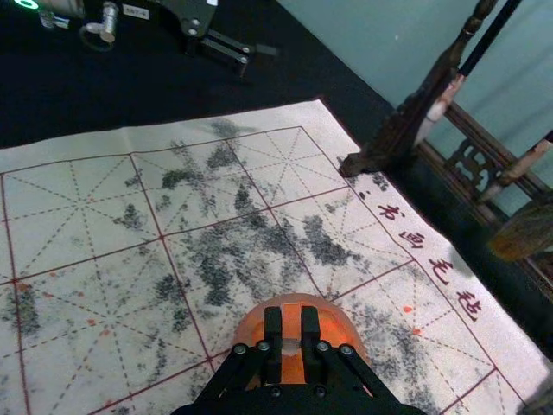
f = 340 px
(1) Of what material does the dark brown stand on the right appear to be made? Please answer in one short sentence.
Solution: It appears to be made of dark wood.
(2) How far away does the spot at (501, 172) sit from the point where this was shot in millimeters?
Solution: 262
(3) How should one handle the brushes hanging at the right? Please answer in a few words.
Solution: Grip gently by the handle.
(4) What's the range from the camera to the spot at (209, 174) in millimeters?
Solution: 323
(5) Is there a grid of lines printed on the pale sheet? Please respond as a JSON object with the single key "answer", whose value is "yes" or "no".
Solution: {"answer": "yes"}
